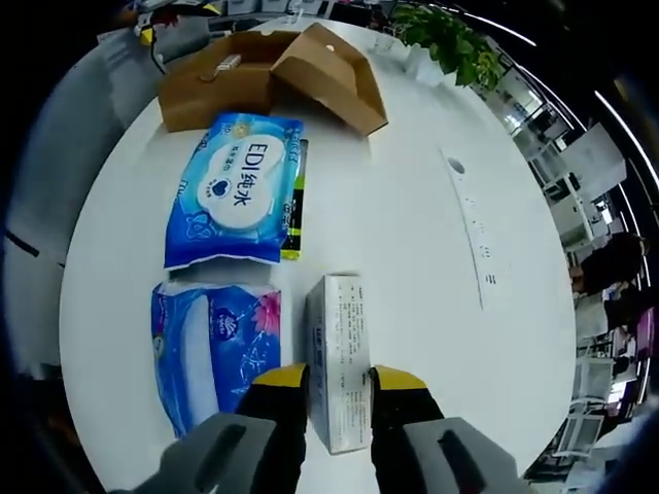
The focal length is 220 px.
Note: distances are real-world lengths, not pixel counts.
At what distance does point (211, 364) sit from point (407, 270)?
7.83 inches

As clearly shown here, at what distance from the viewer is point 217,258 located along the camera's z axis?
0.174 m

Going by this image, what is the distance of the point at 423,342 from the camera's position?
204mm

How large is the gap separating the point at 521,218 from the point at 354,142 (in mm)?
420

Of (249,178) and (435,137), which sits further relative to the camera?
(435,137)

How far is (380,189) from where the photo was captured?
0.250 m

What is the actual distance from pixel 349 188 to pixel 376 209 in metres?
0.039

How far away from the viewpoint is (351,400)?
113 mm

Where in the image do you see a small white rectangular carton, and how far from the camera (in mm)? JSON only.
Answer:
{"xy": [341, 360], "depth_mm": 119}

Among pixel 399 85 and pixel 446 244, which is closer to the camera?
pixel 446 244

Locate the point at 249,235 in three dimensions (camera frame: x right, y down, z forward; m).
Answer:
(-0.069, -0.022, 0.156)

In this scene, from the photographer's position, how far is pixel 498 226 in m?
0.314

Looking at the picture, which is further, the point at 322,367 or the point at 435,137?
the point at 435,137

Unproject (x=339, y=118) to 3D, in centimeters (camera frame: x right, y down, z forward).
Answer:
(0.0, -22.3, 27.9)

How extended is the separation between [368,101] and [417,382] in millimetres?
368

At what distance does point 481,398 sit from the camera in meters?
0.202

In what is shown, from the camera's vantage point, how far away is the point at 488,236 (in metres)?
0.293

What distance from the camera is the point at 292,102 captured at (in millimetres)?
268
